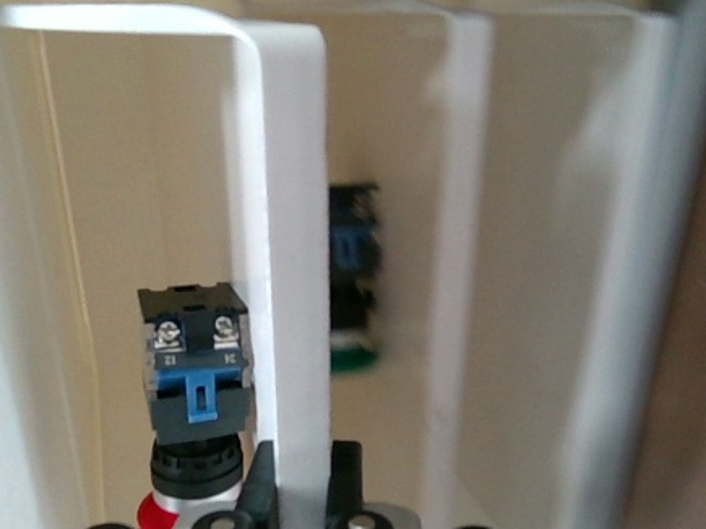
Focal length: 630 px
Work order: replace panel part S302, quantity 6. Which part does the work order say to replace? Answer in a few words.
Panel part S302
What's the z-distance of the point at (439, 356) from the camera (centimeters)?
20.8
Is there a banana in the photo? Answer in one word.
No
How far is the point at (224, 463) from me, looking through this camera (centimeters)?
18.8
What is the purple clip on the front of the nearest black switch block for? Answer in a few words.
The clip is blue, not purple; its purpose isn't shown.
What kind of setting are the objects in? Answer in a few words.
Pale compartments with white dividers
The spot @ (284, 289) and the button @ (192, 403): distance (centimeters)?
7.7
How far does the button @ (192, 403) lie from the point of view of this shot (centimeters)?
17.6
